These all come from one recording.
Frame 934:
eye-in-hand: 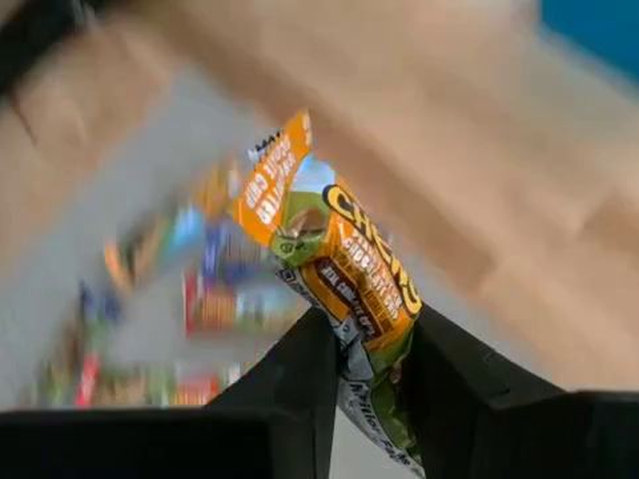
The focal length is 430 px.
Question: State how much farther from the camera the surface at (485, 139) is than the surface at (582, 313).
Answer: 1.8 inches

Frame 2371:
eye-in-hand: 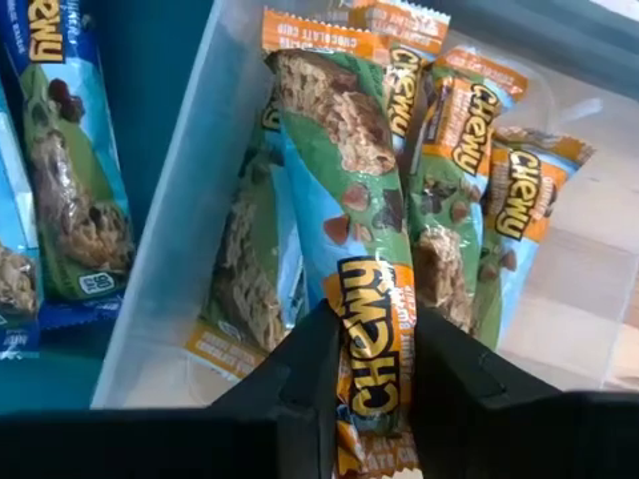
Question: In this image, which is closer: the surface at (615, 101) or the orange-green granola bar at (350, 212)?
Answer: the orange-green granola bar at (350, 212)

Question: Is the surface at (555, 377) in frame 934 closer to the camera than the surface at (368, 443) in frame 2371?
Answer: no

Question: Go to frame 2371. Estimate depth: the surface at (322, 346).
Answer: 3.0 inches

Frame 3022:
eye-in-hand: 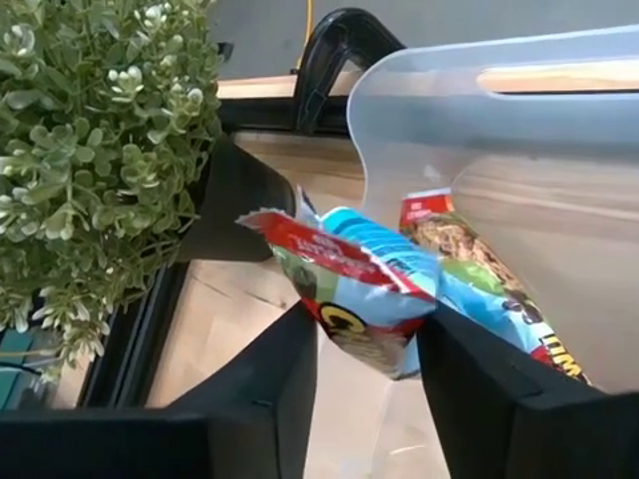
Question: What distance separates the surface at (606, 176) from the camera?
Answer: 6.9 inches

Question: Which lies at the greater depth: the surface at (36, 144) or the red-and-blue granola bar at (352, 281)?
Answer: the surface at (36, 144)

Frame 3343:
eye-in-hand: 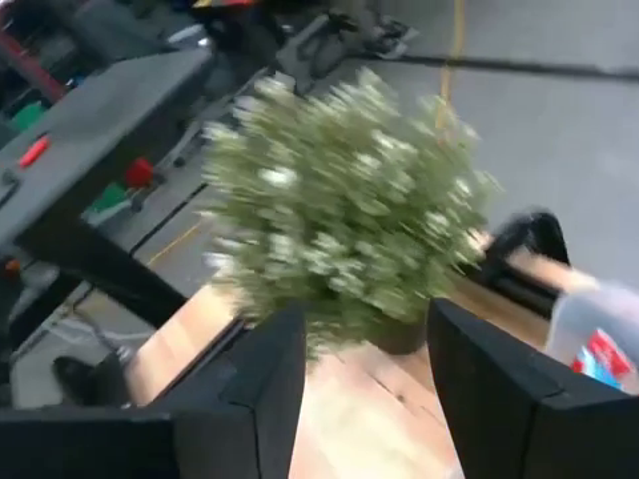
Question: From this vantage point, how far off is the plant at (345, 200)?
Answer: 8.5 inches

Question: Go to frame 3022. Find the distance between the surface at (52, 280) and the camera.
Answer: 6.6 inches

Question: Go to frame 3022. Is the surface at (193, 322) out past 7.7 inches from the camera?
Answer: yes

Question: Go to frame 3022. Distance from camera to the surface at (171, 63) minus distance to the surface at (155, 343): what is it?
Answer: -7.1 inches

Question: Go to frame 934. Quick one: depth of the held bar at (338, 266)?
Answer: 3.3 inches

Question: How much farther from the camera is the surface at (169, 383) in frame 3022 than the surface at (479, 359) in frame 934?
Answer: 10.4 inches

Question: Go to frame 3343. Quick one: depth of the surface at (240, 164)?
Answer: 9.6 inches

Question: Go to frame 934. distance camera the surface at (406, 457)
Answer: 3.7 inches

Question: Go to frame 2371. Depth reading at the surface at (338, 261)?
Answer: 3.6 inches

